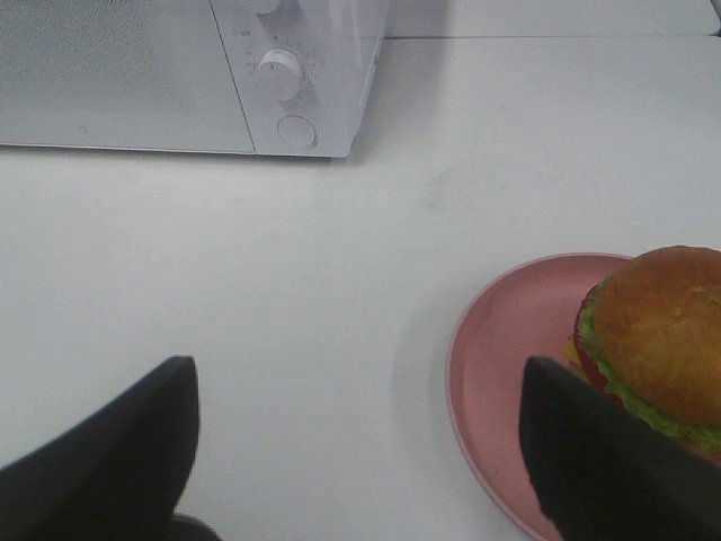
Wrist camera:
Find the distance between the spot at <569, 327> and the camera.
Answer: About 40 cm.
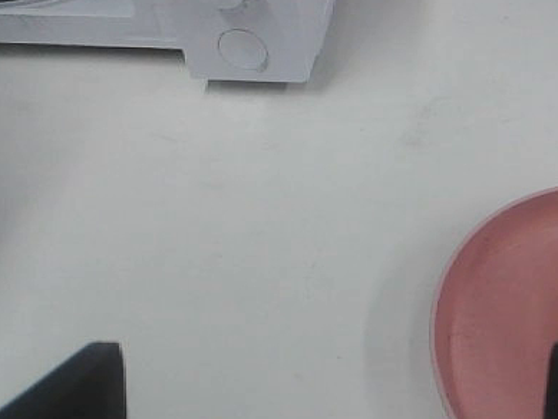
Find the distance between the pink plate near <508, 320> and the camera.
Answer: About 38 cm.
